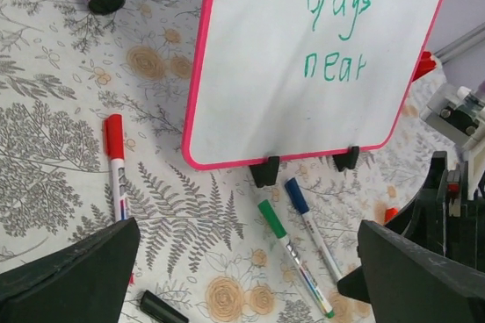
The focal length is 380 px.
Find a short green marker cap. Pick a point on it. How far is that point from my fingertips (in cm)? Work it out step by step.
Where the fingertips would meet: pixel (246, 229), depth ≈ 14.9 cm
Short green marker cap: pixel (264, 204), depth ≈ 37.9 cm
Ahead = object depth − fingertip depth = 37.9 − 14.9 = 23.0 cm
Right of the fingertips ≈ 1.5 cm
Down from the fingertips ≈ 0.4 cm
Distance = √(ahead² + right² + down²) = √(23.0² + 1.5² + 0.4²) = 23.1 cm
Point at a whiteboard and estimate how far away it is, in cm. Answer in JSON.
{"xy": [314, 32], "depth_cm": 35.3}
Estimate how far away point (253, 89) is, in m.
0.34
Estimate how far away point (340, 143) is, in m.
0.47
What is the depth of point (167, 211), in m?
0.33
